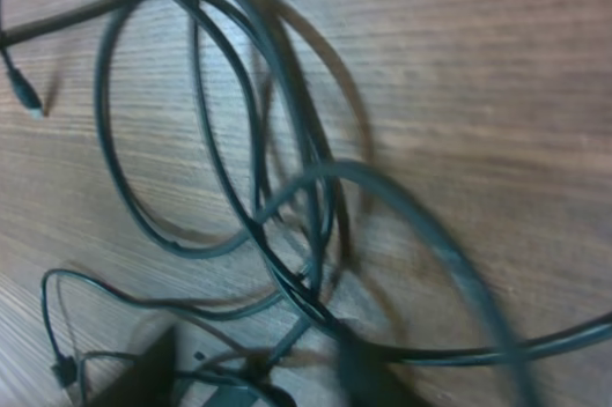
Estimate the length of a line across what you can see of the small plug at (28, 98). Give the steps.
Physical size ≈ 3.3 cm
Edge pixels: (10, 69), (41, 118)
Size in pixels = √((41 − 10)² + (118 − 69)²) = 58 px
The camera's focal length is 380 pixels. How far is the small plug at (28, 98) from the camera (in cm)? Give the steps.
Distance from the camera = focal length × physical size ÷ size in pixels = 380 × 3.3 ÷ 58 = 21.6 cm
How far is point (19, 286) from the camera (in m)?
0.282
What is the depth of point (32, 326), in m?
0.285
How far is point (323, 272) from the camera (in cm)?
12.5
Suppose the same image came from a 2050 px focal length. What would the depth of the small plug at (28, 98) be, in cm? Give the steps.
Distance from the camera = focal length × physical size ÷ size in pixels = 2050 × 3.3 ÷ 58 = 116.6 cm
